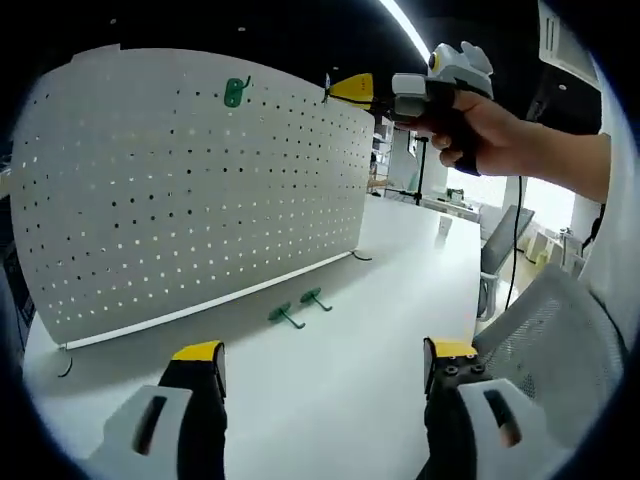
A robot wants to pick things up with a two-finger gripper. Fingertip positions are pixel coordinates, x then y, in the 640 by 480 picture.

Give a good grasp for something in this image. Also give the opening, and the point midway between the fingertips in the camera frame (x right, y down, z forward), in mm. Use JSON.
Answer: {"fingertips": [[308, 289], [329, 313]], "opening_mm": 73, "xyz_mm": [-8, 94, 348]}

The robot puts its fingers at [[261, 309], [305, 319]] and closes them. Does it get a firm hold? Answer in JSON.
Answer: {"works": true}

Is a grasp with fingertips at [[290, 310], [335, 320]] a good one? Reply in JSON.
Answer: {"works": false, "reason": "finger_hits_object"}

